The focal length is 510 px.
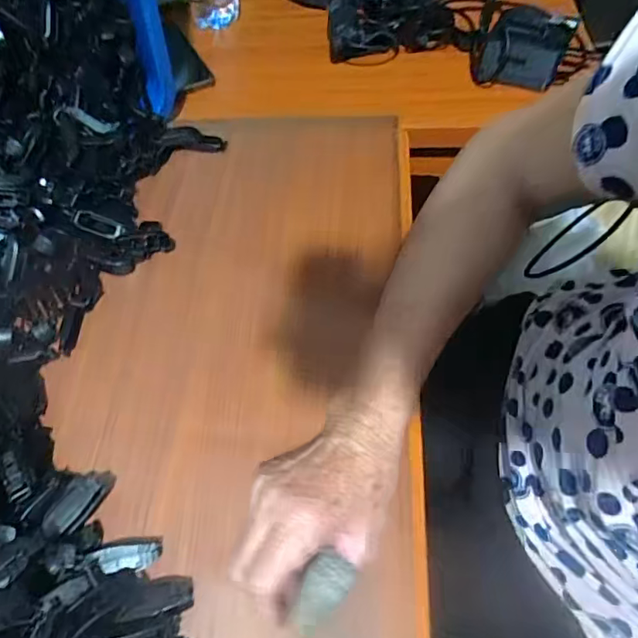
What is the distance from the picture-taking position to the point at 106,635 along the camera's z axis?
0.898 feet

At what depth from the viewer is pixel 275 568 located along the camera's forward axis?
0.271 m

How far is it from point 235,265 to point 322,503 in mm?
247

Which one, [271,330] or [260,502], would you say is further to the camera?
[271,330]

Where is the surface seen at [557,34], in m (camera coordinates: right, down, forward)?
(0.239, -0.295, 0.585)

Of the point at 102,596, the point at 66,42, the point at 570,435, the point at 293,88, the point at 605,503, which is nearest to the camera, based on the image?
the point at 102,596

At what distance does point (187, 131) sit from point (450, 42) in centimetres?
34.4

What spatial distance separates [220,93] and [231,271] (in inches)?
11.14

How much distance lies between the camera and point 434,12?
62.6 centimetres

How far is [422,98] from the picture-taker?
2.031ft

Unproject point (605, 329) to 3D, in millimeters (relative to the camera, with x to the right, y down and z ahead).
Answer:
(220, 9, 454)

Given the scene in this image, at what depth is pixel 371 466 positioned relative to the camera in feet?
1.035

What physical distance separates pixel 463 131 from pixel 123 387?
447mm

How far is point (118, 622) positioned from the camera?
282 mm

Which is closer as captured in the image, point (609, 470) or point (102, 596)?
point (102, 596)

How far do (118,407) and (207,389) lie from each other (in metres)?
0.074

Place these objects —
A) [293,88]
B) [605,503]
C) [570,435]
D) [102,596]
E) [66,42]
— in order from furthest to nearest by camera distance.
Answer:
[293,88]
[66,42]
[570,435]
[605,503]
[102,596]

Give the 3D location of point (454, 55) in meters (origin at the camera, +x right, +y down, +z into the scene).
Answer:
(0.155, -0.319, 0.660)

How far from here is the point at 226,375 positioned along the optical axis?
1.360 feet

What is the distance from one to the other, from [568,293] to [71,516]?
461mm

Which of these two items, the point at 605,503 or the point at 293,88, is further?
the point at 293,88

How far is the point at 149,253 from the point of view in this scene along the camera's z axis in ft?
1.517

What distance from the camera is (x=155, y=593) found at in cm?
30.1
